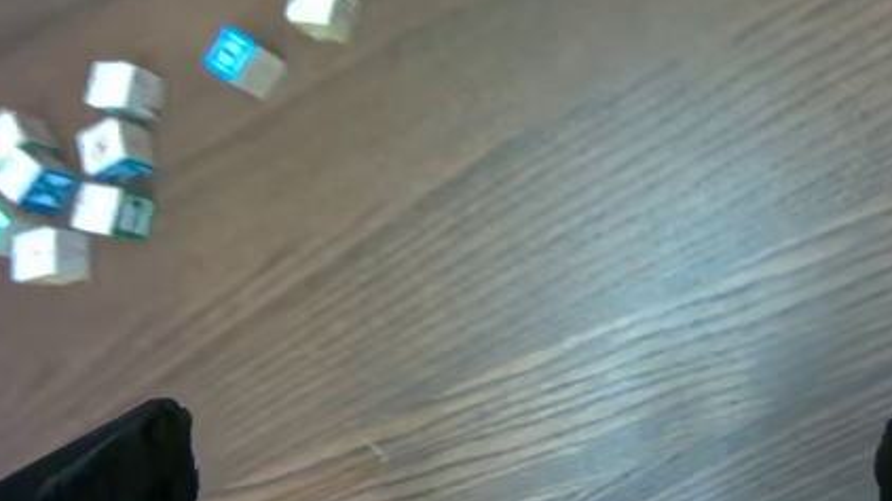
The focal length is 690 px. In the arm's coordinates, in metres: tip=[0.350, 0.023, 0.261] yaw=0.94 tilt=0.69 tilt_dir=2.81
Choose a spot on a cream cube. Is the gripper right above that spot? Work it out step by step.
Cream cube: at (320, 9)
Spot straight below the gripper: (676, 370)
Error right in the picture ≈ -0.212 m
Error up in the picture ≈ 0.213 m
Picture right, in the arm's axes = (cos(yaw), sin(yaw)) = (cos(0.94), sin(0.94)) = (0.590, 0.808)
Picture up, in the arm's axes = (-sin(yaw), cos(yaw)) = (-0.808, 0.590)
Move = error right × picture right + error up × picture up = -0.212 × (0.590, 0.808) + 0.213 × (-0.808, 0.590) = (-0.297, -0.046) m
New position = tip + move = (0.350, 0.023) + (-0.297, -0.046) = (0.053, -0.023) m
Distance to move = √((-0.297)² + (-0.046)²) = 0.301 m
Lined up (within 0.02 m)? 0.301 ≥ 0.02, so no
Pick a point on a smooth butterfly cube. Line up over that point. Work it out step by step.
Smooth butterfly cube: at (242, 62)
Spot straight below the gripper: (676, 370)
Error right in the picture ≈ -0.265 m
Error up in the picture ≈ 0.183 m
Picture right, in the arm's axes = (cos(yaw), sin(yaw)) = (cos(0.94), sin(0.94)) = (0.590, 0.808)
Picture up, in the arm's axes = (-sin(yaw), cos(yaw)) = (-0.808, 0.590)
Move = error right × picture right + error up × picture up = -0.265 × (0.590, 0.808) + 0.183 × (-0.808, 0.590) = (-0.304, -0.106) m
New position = tip + move = (0.350, 0.023) + (-0.304, -0.106) = (0.046, -0.083) m
Distance to move = √((-0.304)² + (-0.106)²) = 0.322 m
Lined up before the move (within 0.02 m)? 0.322 ≥ 0.02, so no
